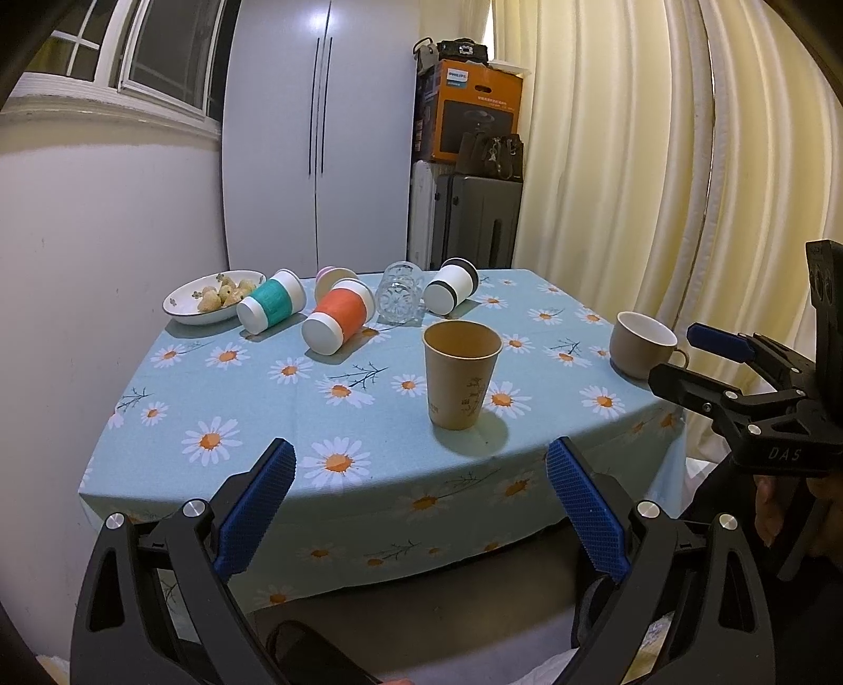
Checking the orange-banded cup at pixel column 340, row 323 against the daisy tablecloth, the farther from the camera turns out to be the orange-banded cup.
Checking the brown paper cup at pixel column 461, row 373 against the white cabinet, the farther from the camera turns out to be the white cabinet.
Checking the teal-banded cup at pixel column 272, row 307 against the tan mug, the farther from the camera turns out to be the teal-banded cup.
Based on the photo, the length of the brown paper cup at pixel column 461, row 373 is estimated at 10.1cm.
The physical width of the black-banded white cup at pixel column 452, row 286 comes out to 6.6cm.
